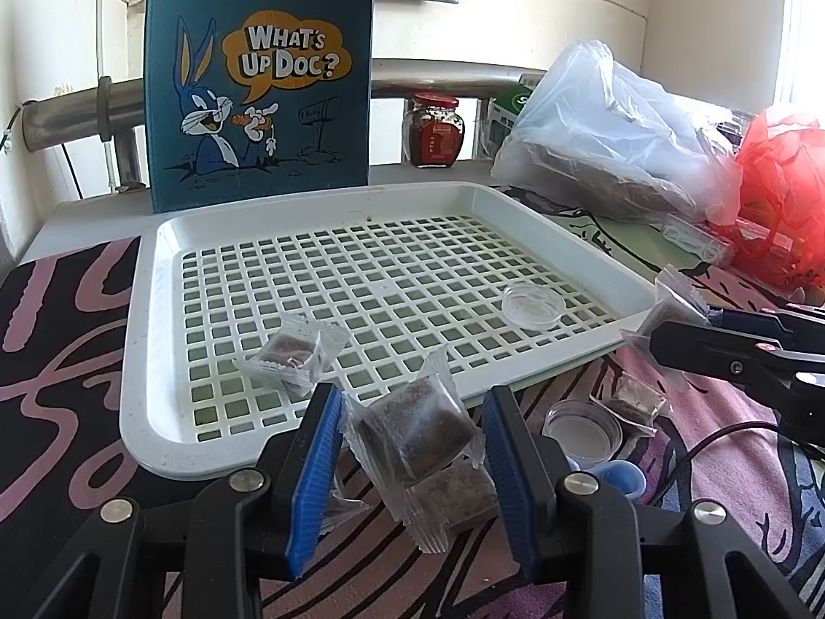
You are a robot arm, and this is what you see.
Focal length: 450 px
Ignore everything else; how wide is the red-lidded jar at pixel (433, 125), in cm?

Best guess: 8 centimetres.

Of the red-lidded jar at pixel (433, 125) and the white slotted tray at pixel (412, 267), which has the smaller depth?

That's the white slotted tray.

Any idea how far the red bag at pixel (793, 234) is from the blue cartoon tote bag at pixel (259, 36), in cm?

Around 61 centimetres.

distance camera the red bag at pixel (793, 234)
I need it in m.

About 0.35 metres from the camera.

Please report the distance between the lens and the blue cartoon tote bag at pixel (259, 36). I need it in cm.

That's 41 centimetres.

